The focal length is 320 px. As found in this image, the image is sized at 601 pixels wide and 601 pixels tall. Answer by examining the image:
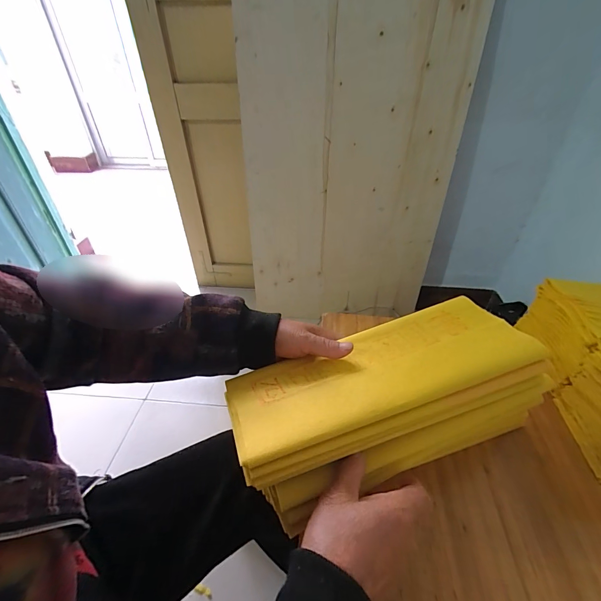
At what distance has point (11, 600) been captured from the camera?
0.649 ft

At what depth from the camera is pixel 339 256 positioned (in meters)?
1.118

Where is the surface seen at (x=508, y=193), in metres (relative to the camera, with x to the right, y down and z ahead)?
(0.693, -0.356, 1.065)

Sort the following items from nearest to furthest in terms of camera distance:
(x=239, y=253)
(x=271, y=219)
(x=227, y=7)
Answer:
(x=227, y=7), (x=271, y=219), (x=239, y=253)

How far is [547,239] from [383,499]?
120.2 centimetres

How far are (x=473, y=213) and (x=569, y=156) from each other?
302 millimetres

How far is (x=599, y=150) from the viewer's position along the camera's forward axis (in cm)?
97.8

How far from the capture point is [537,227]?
42.78 inches

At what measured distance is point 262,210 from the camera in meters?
1.068

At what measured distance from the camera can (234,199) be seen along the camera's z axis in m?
1.073

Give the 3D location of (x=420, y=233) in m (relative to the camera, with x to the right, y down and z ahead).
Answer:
(0.388, -0.215, 1.032)

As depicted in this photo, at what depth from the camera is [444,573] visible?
31.3 centimetres

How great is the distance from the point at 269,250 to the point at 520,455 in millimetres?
905

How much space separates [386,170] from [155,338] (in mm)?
852

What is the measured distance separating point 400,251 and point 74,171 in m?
2.383

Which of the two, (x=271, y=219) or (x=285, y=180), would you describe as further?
(x=271, y=219)

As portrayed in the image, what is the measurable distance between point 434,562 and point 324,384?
208 millimetres

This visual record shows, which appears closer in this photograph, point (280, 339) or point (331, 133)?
point (280, 339)

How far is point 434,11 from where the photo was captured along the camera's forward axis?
0.784 m

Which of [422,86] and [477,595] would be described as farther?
[422,86]

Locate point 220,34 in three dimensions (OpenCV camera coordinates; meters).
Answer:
(-0.204, -0.679, 0.818)

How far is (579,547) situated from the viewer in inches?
12.97

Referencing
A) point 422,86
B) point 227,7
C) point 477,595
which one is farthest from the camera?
point 422,86
